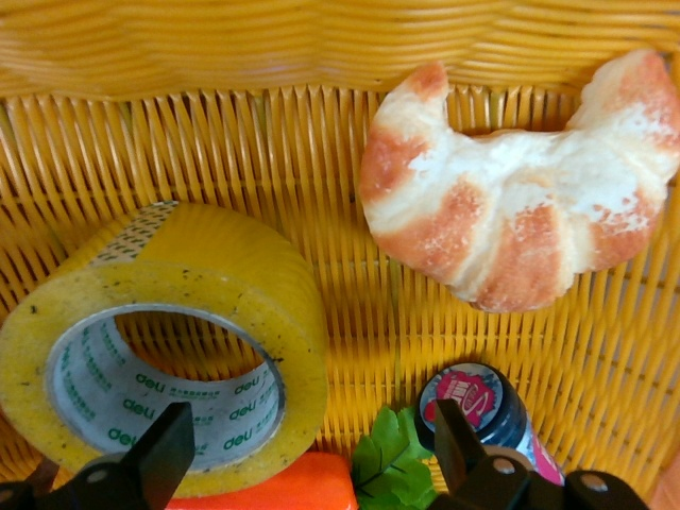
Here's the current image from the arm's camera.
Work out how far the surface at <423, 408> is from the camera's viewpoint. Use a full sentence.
Looking through the camera, the surface at <423, 408> is about 198 millimetres away.

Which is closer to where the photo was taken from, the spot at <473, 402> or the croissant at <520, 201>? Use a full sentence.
Comparing the spot at <473, 402> and the croissant at <520, 201>, the smaller distance from the camera belongs to the croissant.

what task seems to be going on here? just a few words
a gripper reaching for items in a basket

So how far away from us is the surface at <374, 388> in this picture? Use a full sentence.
The picture puts the surface at <374, 388> at a depth of 216 millimetres.

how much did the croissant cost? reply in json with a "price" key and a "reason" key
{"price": null, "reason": "can't tell the price from a photo"}

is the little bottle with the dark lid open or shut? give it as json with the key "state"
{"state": "shut"}

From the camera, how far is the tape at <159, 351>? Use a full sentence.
Seen from the camera, the tape at <159, 351> lies at a depth of 195 millimetres.

